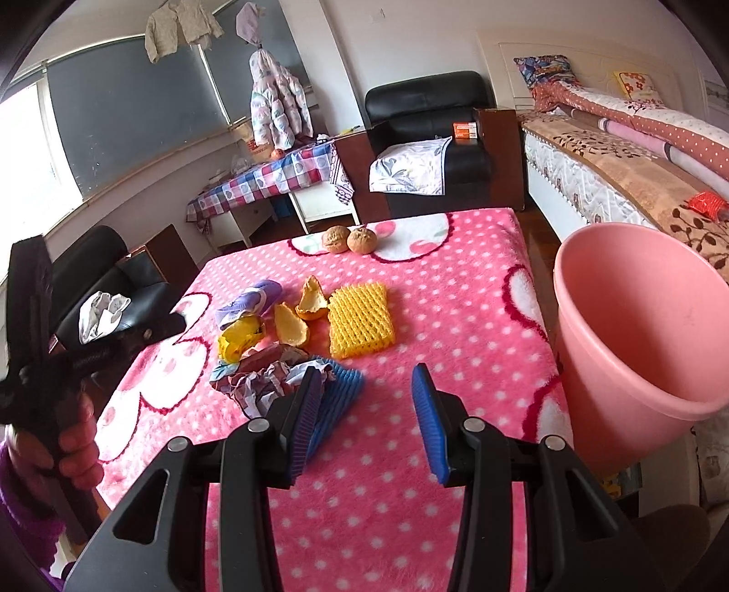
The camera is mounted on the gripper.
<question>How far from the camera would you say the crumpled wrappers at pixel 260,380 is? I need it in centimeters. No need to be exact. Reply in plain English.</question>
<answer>The crumpled wrappers at pixel 260,380 has a depth from the camera of 16 cm.</answer>
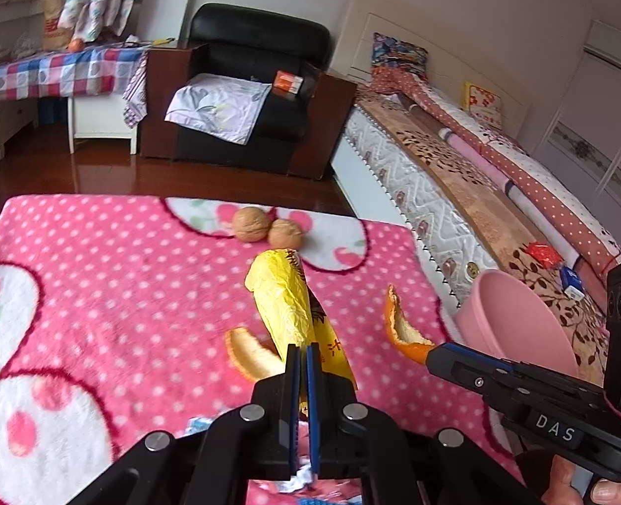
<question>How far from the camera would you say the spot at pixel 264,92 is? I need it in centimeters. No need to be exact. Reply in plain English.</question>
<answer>The spot at pixel 264,92 has a depth from the camera of 126 cm.</answer>
